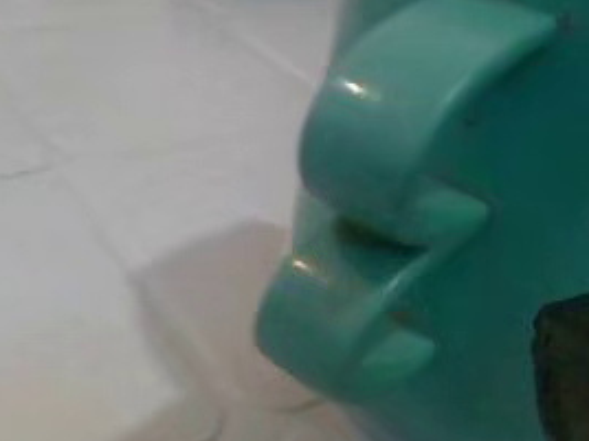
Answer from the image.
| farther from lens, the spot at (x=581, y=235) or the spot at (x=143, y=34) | spot at (x=143, y=34) |
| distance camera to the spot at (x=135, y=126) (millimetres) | 267 |
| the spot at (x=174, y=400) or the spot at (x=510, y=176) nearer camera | spot at (x=510, y=176) |
